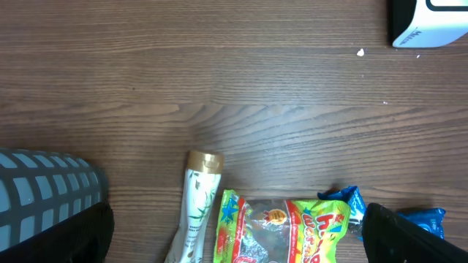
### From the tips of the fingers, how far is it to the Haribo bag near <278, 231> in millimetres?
About 237 mm.

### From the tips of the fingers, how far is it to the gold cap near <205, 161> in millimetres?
About 211 mm.

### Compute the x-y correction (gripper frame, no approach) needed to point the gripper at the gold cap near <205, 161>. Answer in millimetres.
37 mm to the left; 95 mm down.

